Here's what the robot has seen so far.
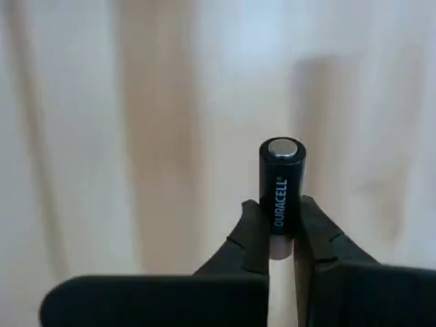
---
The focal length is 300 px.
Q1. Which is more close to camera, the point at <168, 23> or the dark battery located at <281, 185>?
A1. dark battery located at <281, 185>

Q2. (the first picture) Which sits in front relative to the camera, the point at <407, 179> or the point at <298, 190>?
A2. point at <298, 190>

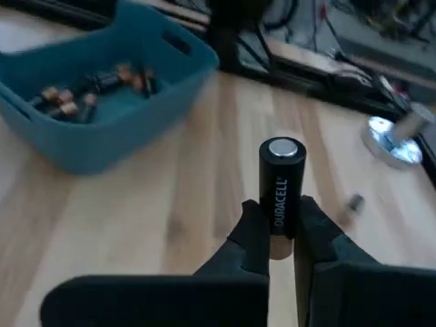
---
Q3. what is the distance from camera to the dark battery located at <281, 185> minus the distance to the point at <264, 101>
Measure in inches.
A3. -14.5

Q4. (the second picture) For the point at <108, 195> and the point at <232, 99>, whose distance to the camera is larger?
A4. point at <232, 99>

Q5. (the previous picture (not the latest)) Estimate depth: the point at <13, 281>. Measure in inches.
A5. 6.4

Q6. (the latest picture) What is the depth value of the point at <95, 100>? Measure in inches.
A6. 13.2

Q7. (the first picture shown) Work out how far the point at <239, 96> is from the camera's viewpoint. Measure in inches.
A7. 6.0

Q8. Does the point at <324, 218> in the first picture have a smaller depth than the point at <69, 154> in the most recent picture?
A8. yes

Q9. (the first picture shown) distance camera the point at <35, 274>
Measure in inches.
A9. 6.4

